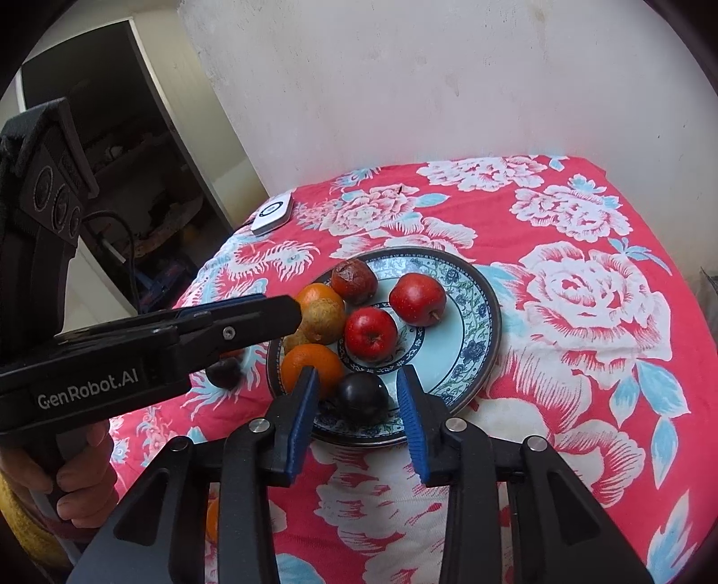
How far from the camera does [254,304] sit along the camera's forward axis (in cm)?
11.1

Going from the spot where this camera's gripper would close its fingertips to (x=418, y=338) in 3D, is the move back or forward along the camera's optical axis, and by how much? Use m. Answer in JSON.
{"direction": "forward", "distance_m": 0.032}

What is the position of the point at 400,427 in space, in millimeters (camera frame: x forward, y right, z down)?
(121, 20, 59)

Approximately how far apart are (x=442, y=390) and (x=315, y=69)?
1.416 ft

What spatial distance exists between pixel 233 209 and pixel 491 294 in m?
1.565

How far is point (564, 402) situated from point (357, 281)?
0.144 m

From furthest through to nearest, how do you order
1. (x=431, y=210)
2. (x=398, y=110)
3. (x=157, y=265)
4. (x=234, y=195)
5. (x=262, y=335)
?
(x=157, y=265) → (x=234, y=195) → (x=398, y=110) → (x=431, y=210) → (x=262, y=335)

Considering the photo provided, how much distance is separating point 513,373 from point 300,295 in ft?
0.451

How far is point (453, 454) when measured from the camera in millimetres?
70

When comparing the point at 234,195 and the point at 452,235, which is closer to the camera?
the point at 452,235

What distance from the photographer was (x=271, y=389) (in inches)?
6.13

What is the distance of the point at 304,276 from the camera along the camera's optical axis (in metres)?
0.259

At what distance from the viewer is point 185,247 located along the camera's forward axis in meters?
2.216

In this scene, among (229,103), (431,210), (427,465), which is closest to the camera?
(427,465)

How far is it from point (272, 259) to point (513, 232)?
25.5 cm

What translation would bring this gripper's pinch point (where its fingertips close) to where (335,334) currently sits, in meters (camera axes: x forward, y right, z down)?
(0.022, -0.014, -0.019)

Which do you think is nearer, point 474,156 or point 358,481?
point 358,481

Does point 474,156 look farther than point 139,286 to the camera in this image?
No

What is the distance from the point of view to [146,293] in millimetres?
1476

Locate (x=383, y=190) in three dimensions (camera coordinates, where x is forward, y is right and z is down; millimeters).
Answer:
(336, 30, -144)

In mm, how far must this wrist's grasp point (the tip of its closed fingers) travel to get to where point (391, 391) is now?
24

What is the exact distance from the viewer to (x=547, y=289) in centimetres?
15.4

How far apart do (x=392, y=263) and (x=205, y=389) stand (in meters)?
0.184

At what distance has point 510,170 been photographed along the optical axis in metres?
0.285

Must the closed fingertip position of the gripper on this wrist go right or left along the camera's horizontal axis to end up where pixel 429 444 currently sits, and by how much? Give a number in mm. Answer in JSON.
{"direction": "right", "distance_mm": 20}

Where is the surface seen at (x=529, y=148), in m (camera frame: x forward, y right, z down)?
(0.293, 0.241, -0.218)

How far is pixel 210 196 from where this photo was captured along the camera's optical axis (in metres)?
1.285
